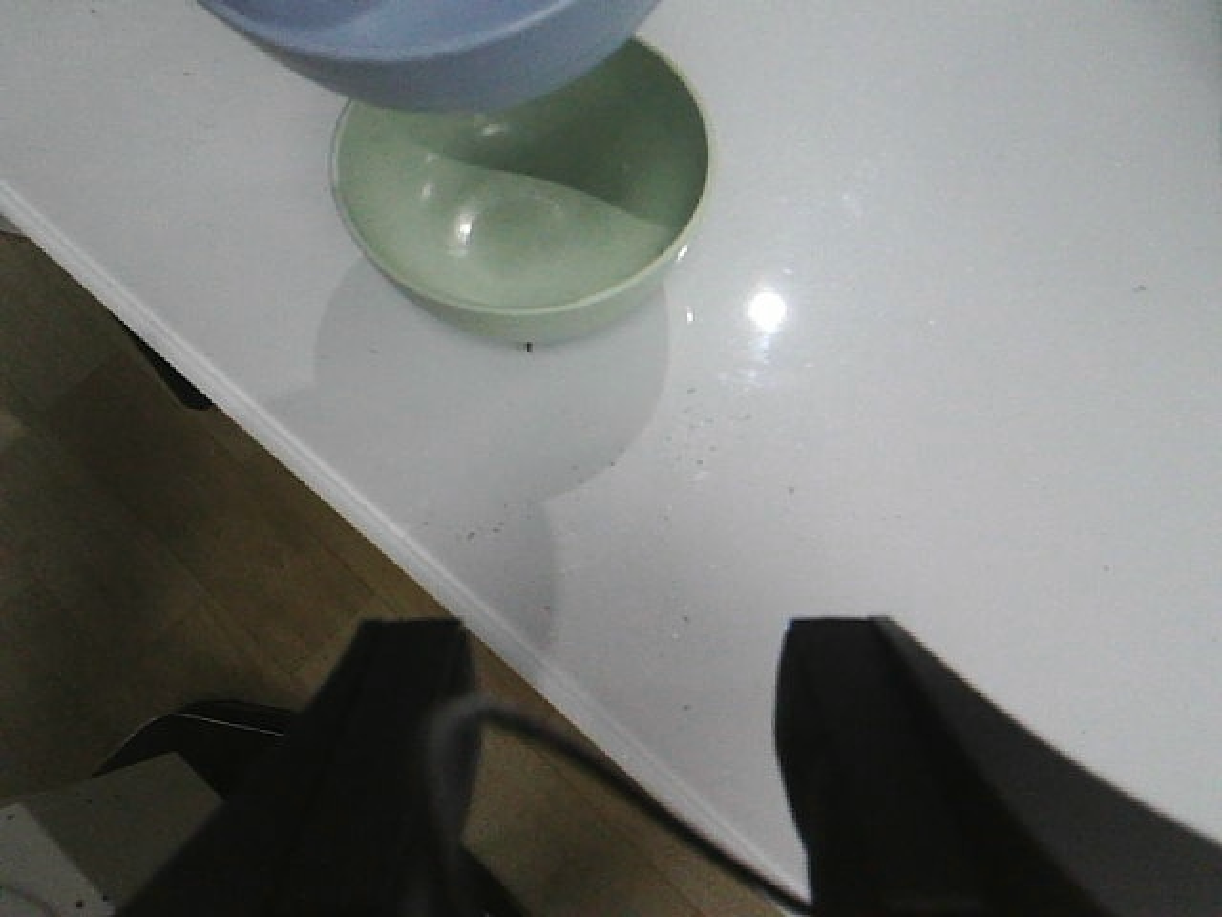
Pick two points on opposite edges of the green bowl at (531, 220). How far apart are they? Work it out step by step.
True size ≈ 12.0 cm
Edge pixels: (359, 242), (706, 167)
Apparent size = sqrt((706 - 359)^2 + (242 - 167)^2) = 355 px
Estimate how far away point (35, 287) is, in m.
1.180
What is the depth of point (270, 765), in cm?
8.3
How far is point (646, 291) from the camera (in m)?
0.317
